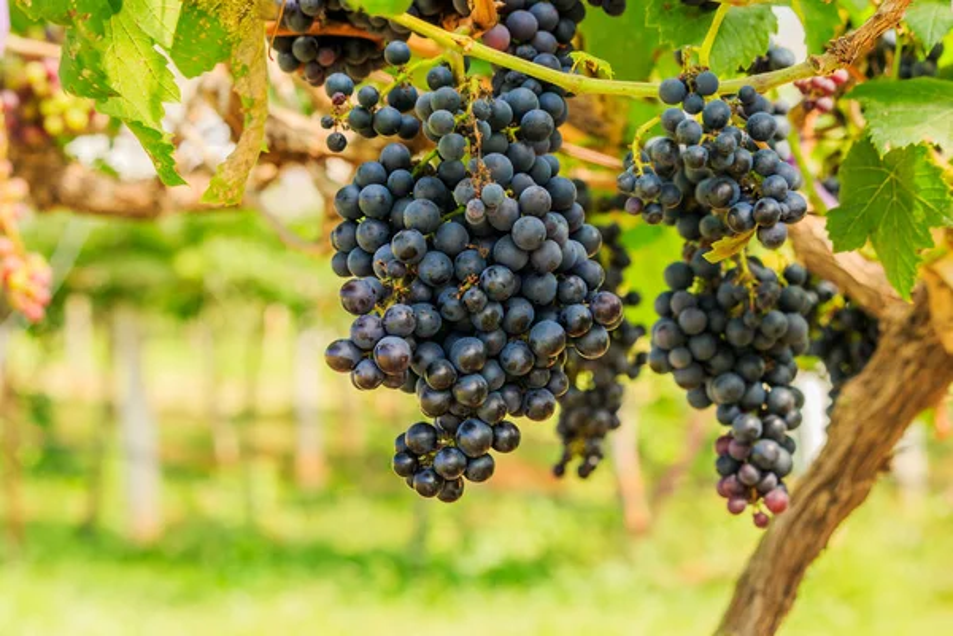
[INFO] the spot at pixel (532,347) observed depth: 0.809 m
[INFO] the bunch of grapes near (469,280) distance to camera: 0.800 m
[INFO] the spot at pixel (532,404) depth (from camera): 0.814 m
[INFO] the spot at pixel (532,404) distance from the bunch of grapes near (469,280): 0.075 m
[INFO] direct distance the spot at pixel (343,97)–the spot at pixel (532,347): 0.173 m
